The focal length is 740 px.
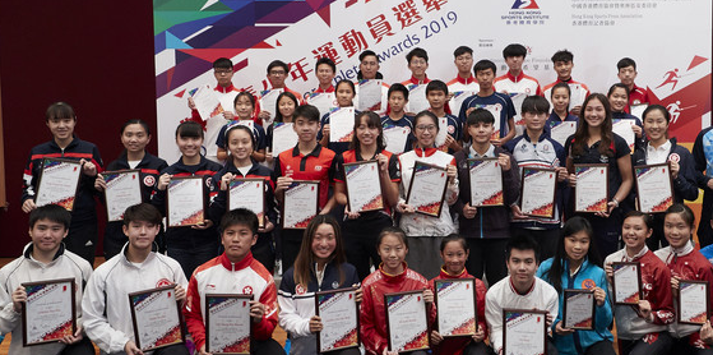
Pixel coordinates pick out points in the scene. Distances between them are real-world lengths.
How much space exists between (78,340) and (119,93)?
4717 millimetres

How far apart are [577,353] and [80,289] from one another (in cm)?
253

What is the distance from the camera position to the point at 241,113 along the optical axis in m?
6.27

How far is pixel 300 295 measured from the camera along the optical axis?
3739 millimetres

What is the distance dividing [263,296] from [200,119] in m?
3.80

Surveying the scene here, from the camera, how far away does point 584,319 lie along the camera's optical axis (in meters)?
3.57

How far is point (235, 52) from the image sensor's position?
750 cm

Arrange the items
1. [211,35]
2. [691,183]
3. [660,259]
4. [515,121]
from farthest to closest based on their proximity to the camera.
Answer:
1. [211,35]
2. [515,121]
3. [691,183]
4. [660,259]

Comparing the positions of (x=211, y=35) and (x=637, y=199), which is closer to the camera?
(x=637, y=199)

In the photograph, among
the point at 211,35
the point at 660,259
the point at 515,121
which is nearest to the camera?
the point at 660,259

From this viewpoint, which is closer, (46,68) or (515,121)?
(515,121)

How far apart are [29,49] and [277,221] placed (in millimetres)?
4482

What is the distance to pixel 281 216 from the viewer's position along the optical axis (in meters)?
4.58

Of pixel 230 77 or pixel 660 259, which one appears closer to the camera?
pixel 660 259

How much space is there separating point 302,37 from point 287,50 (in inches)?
7.7

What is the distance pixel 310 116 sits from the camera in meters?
4.65

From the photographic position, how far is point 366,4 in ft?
24.5

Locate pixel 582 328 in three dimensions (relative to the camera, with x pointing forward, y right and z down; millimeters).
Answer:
(3590, 1123, 752)

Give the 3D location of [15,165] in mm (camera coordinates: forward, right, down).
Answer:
(8230, -3579, -117)

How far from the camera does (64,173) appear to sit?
4649mm

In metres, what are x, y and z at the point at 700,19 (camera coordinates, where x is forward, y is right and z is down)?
(7.05, 3.35, -1.53)

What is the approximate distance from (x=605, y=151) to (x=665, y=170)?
0.38 metres

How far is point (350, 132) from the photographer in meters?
5.49
